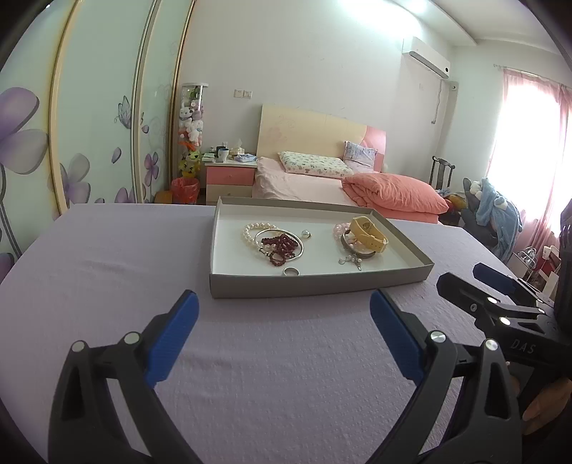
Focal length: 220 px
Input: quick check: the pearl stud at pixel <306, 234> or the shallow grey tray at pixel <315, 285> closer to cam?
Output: The nearer one is the shallow grey tray.
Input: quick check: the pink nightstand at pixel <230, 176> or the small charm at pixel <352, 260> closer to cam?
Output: The nearer one is the small charm.
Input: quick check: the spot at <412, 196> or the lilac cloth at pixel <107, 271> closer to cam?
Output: The nearer one is the lilac cloth at pixel <107, 271>.
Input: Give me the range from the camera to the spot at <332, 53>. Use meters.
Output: About 1.727 m.
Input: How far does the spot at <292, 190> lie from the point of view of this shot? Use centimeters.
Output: Maybe 149.1 cm.
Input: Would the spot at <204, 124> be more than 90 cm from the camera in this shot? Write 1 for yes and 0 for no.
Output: 1
